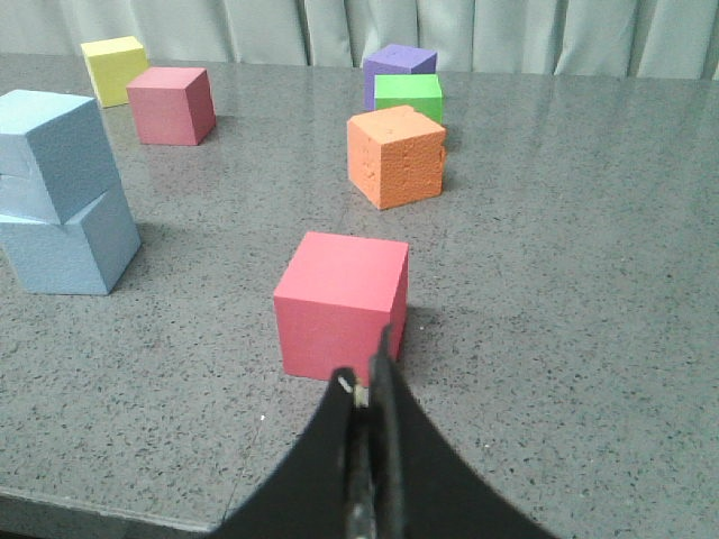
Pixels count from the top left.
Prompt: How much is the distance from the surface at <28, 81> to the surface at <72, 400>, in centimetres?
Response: 60.3 centimetres or so.

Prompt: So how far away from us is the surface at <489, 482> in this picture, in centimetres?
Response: Its depth is about 26.2 centimetres.

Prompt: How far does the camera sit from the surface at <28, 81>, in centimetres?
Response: Its depth is about 74.2 centimetres.

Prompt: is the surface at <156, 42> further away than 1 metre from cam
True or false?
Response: False

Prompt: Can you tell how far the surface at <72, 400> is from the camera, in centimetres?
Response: That's 30.7 centimetres.

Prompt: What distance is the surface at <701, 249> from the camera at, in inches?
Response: The surface at <701, 249> sits about 15.9 inches away.

